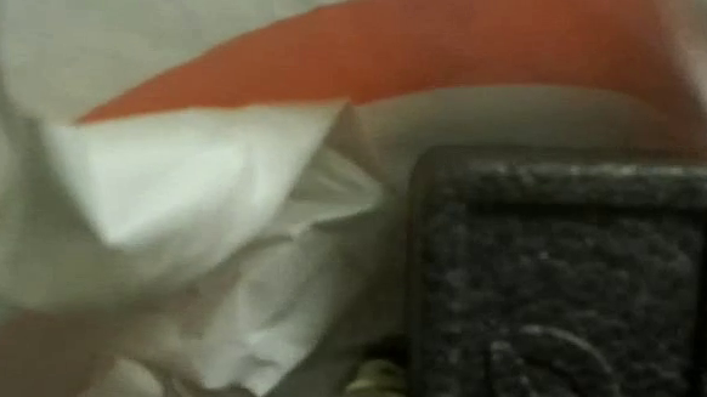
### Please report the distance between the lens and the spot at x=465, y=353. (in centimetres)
12.1 cm

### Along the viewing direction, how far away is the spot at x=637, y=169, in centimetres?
12.0 cm

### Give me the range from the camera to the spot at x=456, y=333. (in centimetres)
12.0 cm

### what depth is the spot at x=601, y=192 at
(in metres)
0.119 m

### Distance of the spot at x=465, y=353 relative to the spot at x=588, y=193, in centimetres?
2.7 cm

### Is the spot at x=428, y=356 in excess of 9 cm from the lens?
yep

